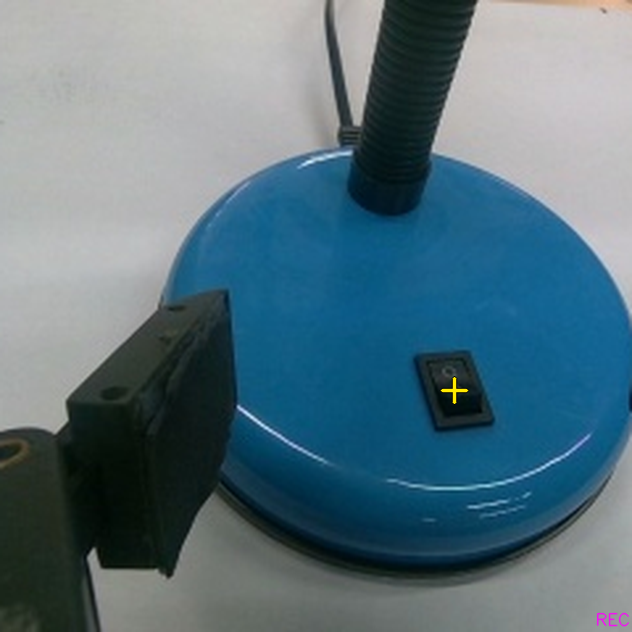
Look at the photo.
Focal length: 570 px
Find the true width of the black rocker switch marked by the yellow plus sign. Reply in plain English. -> From the image, the width of the black rocker switch marked by the yellow plus sign is estimated at 0.015 m.
